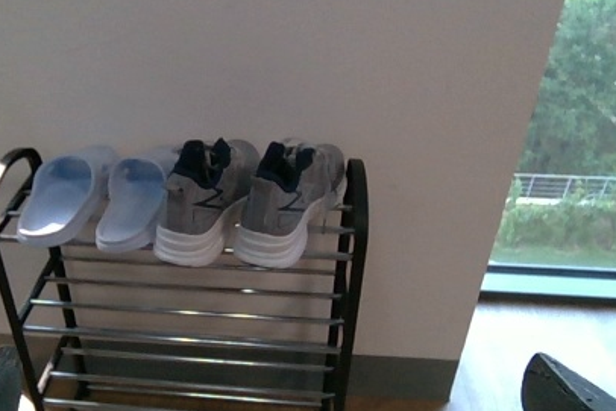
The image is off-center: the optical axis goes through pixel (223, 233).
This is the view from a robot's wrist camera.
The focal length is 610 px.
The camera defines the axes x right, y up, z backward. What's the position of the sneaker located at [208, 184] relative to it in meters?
(-0.017, 0.056, -0.698)

